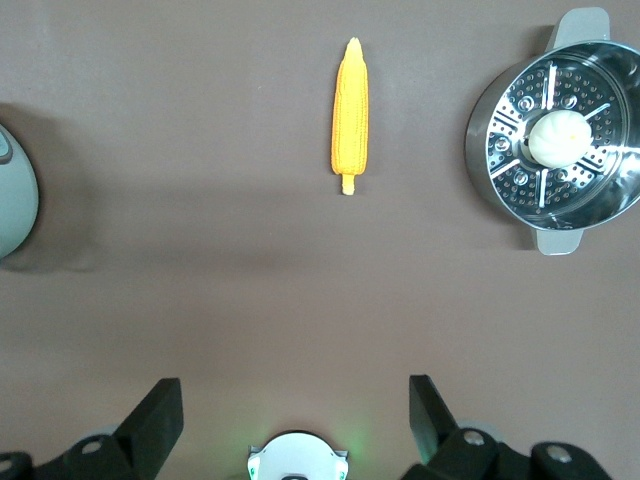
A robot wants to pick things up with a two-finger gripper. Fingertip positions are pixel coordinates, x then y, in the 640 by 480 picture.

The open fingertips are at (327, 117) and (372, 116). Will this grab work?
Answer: Yes

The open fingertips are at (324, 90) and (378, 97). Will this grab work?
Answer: Yes

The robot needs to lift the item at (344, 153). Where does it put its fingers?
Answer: [[326, 121], [373, 120]]

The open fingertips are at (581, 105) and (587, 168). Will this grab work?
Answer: No

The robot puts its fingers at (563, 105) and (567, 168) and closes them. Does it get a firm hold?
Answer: Yes

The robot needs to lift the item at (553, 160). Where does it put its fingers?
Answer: [[549, 172], [560, 107]]

